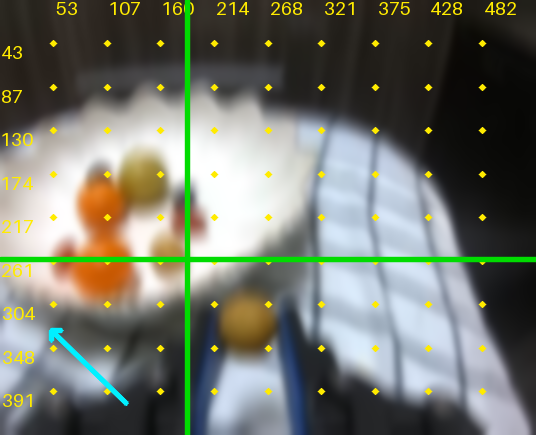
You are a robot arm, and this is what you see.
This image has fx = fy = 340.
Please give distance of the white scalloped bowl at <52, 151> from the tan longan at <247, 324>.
approximately 30.4 centimetres
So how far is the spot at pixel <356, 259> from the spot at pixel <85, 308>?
approximately 19.4 centimetres
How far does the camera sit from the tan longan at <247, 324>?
approximately 10.4 centimetres
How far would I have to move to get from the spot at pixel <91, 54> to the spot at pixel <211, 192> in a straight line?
approximately 71.6 centimetres
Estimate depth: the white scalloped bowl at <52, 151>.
approximately 29.2 centimetres
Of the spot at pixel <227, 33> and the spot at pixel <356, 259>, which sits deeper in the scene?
the spot at pixel <227, 33>
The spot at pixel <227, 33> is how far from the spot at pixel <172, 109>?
approximately 47.7 centimetres
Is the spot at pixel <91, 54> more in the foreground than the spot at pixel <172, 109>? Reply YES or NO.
NO
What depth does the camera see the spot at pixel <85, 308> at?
approximately 14.7 centimetres
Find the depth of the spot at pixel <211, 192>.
approximately 31.0 centimetres
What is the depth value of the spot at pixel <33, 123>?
approximately 86.3 centimetres
